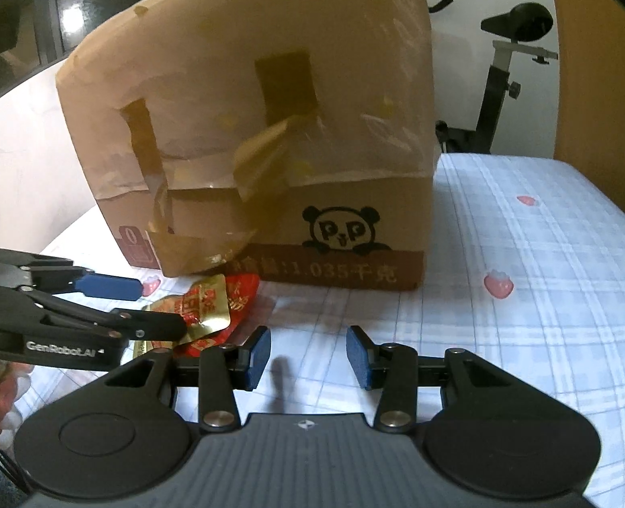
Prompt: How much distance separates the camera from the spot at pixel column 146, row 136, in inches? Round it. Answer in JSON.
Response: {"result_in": 7}

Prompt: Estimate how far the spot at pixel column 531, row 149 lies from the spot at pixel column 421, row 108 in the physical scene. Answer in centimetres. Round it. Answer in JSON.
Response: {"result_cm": 111}

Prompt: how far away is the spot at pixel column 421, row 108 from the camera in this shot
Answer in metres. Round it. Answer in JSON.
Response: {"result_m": 0.13}

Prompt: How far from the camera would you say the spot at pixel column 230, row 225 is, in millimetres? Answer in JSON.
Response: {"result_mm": 207}

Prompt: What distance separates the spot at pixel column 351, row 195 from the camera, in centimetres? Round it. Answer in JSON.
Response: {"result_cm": 17}

